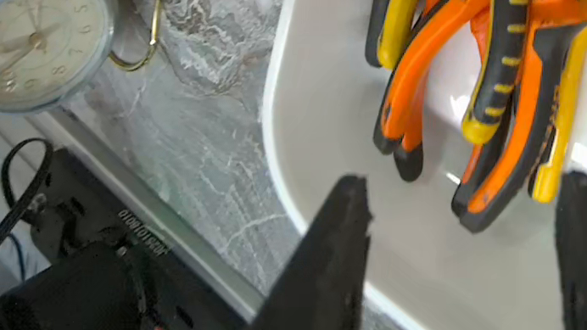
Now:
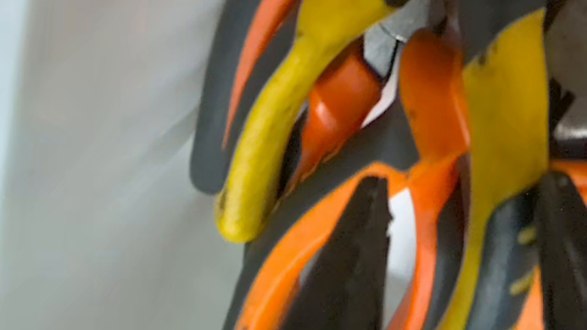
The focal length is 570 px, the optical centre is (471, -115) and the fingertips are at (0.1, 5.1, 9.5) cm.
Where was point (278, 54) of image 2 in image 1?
out of view
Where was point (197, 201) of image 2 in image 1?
[370, 75]
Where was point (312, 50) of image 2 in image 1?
out of view
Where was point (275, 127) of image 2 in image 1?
out of view
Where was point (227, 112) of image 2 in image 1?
out of view
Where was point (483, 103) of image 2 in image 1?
out of view
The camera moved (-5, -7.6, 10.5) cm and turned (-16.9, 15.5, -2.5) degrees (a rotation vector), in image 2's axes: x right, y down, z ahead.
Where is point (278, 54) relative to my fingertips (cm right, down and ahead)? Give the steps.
Same point in image 1: out of view, so can't triangulate
Depth ~ 9.8 cm
Right of the camera ~ -3.3 cm
Down from the camera ~ 2.7 cm
Offset = (right, down, depth) - fingertips = (-3.3, 2.7, 9.8) - (0.1, 5.1, 9.5) = (-3.4, -2.4, 0.3) cm
Between the fingers? no
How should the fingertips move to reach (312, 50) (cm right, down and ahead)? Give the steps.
Same point in image 1: out of view, so can't triangulate
Depth ~ 9.5 cm
Right of the camera ~ -2.6 cm
Down from the camera ~ 2.6 cm
Offset = (right, down, depth) - fingertips = (-2.6, 2.6, 9.5) - (0.1, 5.1, 9.5) = (-2.7, -2.5, 0.0) cm
Between the fingers? no
